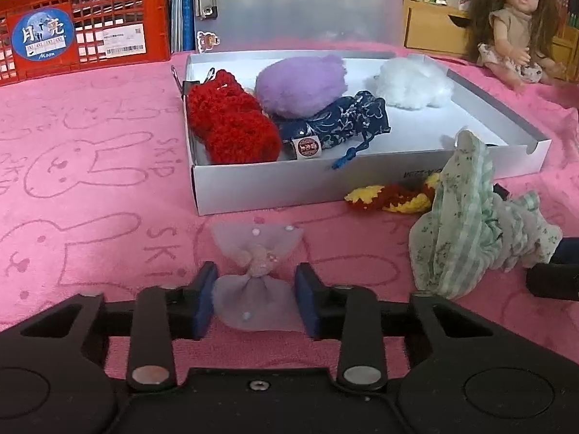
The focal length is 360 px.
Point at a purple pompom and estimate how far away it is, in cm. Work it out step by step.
Location: (299, 84)
Endpoints: (254, 92), (346, 84)
Apparent size = √((346 - 254)² + (92 - 84)²) = 92 px
Actual size ≈ 6.7 cm
Distance from the camera = focal length · actual size / apparent size = 360 · 6.7 / 92 = 26.2 cm
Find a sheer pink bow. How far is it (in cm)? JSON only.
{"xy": [255, 265], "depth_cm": 17.6}
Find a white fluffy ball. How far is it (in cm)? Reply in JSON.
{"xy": [413, 84], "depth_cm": 32.6}
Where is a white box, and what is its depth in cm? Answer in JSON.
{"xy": [260, 193], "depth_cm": 21.0}
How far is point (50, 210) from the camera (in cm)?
21.5
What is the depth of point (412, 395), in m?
0.051
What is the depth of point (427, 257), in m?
0.169
